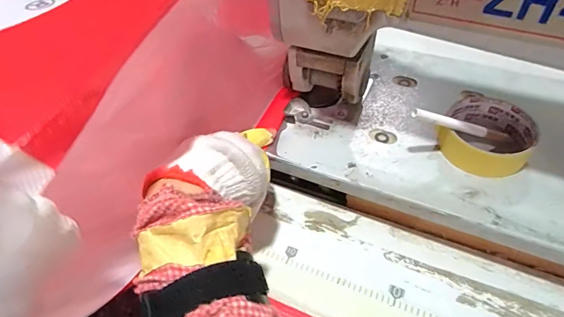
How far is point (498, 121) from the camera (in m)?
0.34
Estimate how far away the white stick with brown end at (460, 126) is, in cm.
34.4
